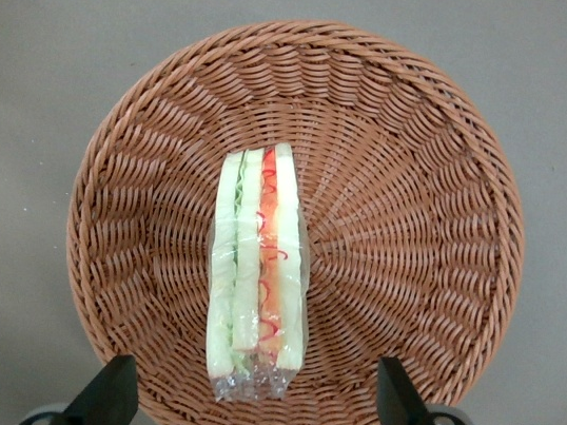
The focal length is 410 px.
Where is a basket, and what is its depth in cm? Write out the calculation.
Location: (408, 190)
Edges: (101, 358), (486, 123)
Size in pixels = √((486 − 101)² + (358 − 123)²) = 451 px
True size ≈ 29.0 cm
Distance = focal length × true size / size in pixels = 410 × 29.0 / 451 = 26.4 cm
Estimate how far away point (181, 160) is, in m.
0.29
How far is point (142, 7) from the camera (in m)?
0.29
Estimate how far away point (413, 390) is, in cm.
12.3
